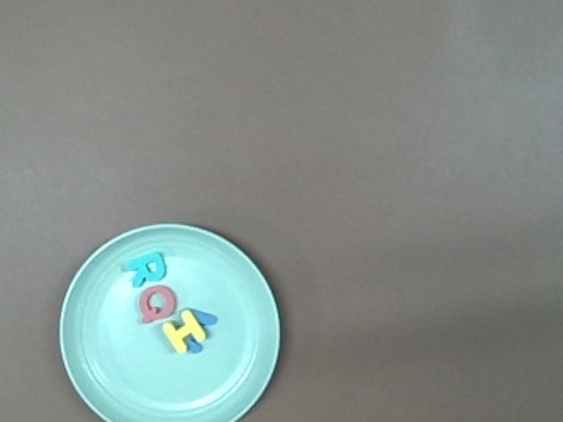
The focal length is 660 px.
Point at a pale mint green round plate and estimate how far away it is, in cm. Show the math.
Location: (170, 372)
Opposite edges: (60, 333), (278, 333)
Apparent span = 278 − 60 = 218 px
Real span ≈ 19.9 cm
Depth = focal length × real span ÷ apparent span = 660 × 19.9 ÷ 218 = 60.2 cm
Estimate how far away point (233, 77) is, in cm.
59.7
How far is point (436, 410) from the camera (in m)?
0.62
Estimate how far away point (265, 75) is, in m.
0.60
